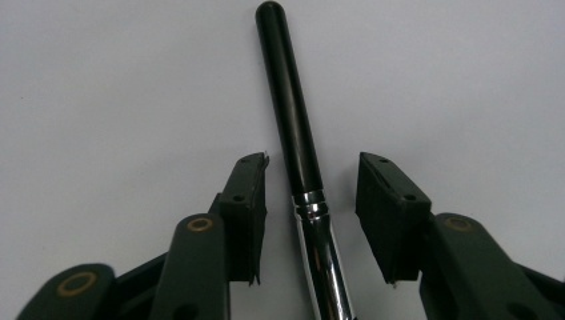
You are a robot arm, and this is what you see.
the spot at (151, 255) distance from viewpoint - 11 centimeters
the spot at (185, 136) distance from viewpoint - 12 centimeters
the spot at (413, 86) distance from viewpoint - 12 centimeters
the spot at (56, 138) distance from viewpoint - 12 centimeters
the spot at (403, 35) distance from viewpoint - 12 centimeters
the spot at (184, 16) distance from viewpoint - 12 centimeters
